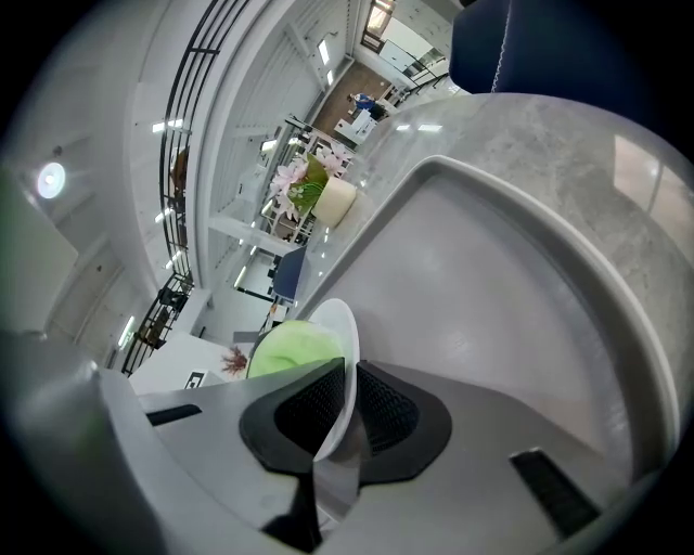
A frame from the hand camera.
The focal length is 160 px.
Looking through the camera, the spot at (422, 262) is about 12cm away.
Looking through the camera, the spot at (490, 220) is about 8cm away.
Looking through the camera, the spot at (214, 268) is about 378cm away.
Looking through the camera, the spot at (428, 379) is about 9cm away.
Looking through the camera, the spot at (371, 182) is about 33cm away.
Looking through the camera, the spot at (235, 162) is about 239cm away.
